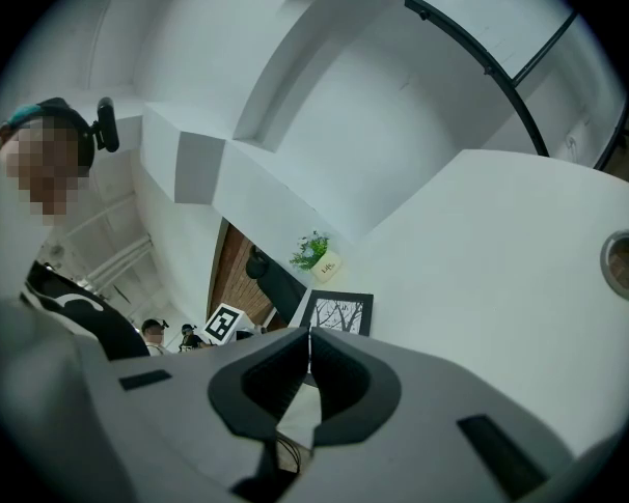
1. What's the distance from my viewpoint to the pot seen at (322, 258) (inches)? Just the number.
22.2
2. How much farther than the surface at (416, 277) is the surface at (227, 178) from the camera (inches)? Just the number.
17.0
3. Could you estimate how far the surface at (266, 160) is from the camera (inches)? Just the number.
24.3
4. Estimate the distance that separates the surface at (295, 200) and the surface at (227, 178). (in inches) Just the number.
14.6
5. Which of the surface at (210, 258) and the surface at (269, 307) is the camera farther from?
surface at (269, 307)
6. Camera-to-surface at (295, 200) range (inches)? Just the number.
24.0
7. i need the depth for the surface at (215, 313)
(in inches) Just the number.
9.2
